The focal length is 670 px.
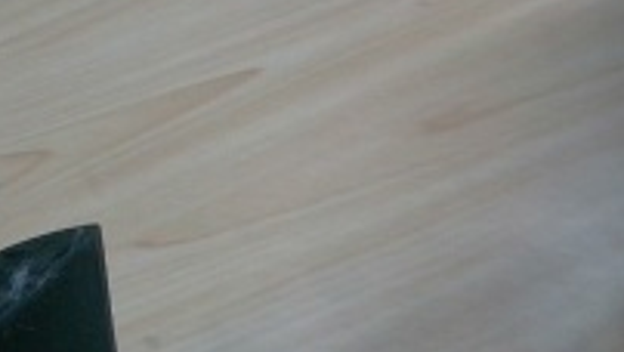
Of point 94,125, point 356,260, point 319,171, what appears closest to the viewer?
point 356,260

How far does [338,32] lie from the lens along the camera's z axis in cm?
24.3

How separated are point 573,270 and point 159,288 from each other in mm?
110

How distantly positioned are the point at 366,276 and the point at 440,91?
73 millimetres

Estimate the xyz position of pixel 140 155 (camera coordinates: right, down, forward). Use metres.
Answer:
(-0.053, -0.006, 0.216)

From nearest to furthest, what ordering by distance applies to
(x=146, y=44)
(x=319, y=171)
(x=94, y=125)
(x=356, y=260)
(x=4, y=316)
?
(x=4, y=316) < (x=356, y=260) < (x=319, y=171) < (x=94, y=125) < (x=146, y=44)

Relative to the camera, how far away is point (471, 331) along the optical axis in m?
0.160

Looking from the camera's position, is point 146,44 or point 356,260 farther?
point 146,44

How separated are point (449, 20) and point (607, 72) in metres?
0.058

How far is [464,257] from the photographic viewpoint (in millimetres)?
174

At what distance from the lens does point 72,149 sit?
0.222m

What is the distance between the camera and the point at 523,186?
0.186 metres

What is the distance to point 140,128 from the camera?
0.224m

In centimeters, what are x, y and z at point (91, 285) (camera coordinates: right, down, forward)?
(-2.8, 1.4, 8.8)

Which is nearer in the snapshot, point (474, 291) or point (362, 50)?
point (474, 291)

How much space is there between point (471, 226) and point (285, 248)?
2.01 inches

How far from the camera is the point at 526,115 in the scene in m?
0.204

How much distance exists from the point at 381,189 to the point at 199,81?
0.080 meters

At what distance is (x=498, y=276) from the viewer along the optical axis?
0.555ft

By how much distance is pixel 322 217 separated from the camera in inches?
7.48

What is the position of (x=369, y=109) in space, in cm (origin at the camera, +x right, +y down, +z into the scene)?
(1.9, -2.1, 21.5)

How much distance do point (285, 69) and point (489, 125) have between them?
0.072m

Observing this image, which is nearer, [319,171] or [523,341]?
[523,341]
